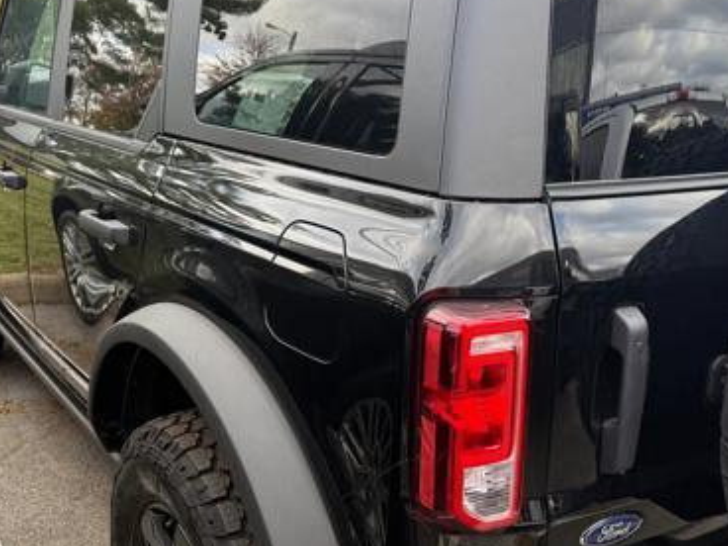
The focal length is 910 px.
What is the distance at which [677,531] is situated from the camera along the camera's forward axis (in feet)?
5.75

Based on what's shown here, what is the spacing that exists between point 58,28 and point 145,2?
725mm

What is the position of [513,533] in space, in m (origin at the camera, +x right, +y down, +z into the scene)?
(0.25, 0.44, 1.51)

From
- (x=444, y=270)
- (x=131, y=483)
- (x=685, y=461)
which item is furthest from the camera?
(x=131, y=483)

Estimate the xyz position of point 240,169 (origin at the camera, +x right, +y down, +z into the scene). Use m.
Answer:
(-0.27, -0.23, 2.01)

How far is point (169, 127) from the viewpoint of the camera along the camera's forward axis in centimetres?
235

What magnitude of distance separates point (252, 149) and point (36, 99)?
1.63 m

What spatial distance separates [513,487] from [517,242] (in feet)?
1.33

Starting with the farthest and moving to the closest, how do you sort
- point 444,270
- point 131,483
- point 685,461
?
point 131,483
point 685,461
point 444,270

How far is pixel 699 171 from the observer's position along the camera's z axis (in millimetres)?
1721

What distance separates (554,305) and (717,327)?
1.35 feet

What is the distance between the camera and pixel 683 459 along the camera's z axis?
1.70 meters

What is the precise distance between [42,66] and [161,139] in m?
1.19

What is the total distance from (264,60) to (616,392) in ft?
3.52

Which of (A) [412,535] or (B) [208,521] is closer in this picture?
(A) [412,535]

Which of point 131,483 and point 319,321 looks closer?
point 319,321

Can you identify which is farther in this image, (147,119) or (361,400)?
(147,119)

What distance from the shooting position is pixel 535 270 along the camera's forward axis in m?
1.45

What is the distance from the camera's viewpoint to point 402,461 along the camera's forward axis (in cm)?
153

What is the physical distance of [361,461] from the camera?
5.30ft

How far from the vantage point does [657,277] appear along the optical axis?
159 cm

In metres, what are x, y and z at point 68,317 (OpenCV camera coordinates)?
(-0.94, 0.14, 2.94)

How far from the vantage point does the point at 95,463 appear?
3807mm
